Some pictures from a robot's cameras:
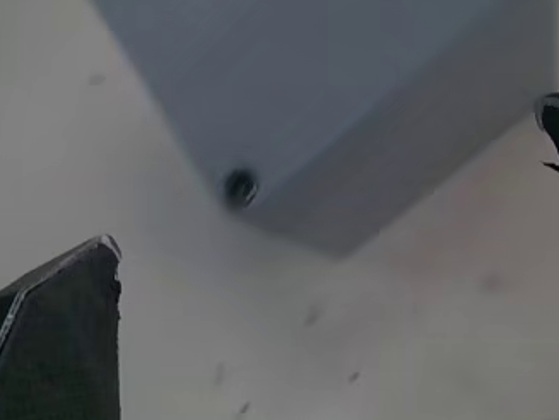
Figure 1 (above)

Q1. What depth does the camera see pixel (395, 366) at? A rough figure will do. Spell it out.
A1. One hundred fifty-five millimetres

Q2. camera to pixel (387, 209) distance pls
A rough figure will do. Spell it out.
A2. One hundred fifty-six millimetres

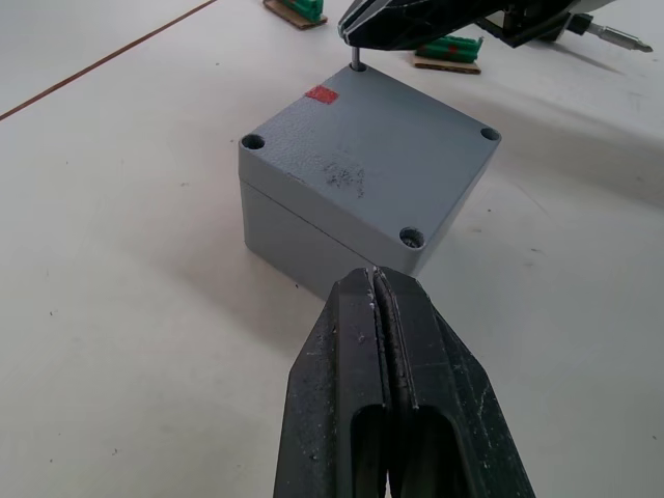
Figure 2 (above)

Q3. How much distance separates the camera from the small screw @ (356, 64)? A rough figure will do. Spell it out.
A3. One hundred seventy-five millimetres

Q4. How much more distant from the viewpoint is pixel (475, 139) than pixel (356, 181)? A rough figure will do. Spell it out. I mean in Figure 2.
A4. Twenty-two millimetres

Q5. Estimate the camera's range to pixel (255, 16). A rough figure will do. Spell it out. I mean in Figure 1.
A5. One hundred twenty-seven millimetres

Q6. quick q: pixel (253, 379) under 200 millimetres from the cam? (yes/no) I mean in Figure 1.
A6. Yes

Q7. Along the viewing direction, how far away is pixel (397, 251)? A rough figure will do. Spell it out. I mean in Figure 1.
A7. One hundred sixty-two millimetres

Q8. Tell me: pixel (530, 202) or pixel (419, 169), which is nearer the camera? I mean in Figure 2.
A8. Pixel (419, 169)

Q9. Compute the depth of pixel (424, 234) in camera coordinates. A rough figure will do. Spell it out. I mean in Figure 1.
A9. One hundred sixty-two millimetres

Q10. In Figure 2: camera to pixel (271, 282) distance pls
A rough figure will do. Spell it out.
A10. One hundred seventy-three millimetres

